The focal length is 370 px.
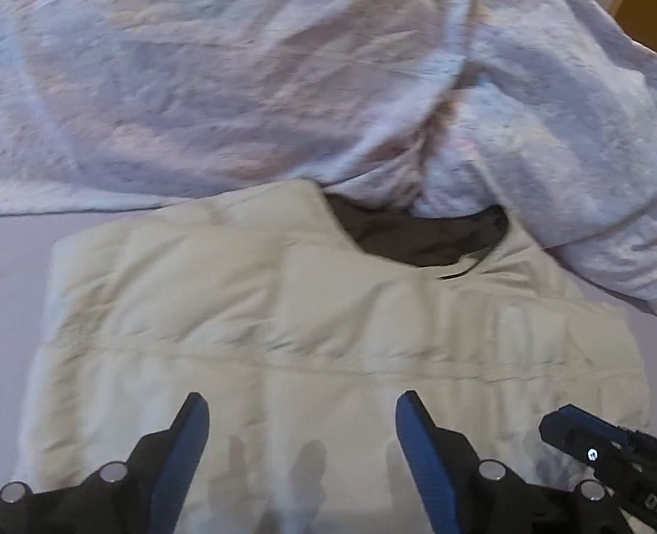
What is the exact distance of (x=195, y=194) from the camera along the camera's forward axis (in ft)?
1.062

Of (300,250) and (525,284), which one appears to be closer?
(300,250)

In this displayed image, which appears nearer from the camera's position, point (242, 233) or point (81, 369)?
point (81, 369)

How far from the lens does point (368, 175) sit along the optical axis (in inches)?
13.33

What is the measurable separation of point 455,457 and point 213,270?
0.511ft

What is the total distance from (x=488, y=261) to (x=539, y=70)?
21.5 centimetres

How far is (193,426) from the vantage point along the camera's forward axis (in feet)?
0.318

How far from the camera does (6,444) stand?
16.0 cm

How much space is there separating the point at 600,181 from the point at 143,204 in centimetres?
49.4

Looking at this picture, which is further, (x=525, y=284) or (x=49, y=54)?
(x=525, y=284)

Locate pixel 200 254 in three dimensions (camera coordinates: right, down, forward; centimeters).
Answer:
(-7.2, -0.8, 19.9)

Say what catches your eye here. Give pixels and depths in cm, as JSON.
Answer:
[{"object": "crumpled pinkish-lilac duvet", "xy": [281, 60], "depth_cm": 26.9}, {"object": "cream quilted puffer jacket", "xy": [318, 330], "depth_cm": 18.7}]

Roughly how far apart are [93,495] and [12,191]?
37.5 cm

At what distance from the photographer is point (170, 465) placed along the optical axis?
0.075 meters

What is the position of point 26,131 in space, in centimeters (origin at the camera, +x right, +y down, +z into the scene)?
(-28.7, -14.5, 25.2)

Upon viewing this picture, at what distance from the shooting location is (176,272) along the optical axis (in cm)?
18.9

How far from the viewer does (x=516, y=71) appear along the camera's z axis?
0.305 metres

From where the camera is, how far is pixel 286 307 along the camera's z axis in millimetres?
191
